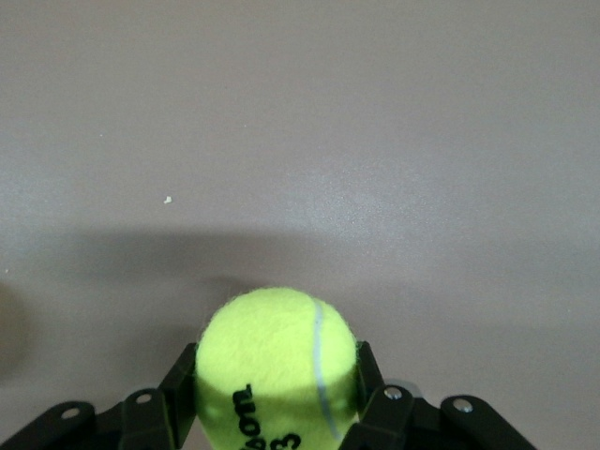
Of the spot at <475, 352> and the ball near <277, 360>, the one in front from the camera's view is the ball near <277, 360>.
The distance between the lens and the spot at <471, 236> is 9 inches.
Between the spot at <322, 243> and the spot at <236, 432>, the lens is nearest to the spot at <236, 432>.
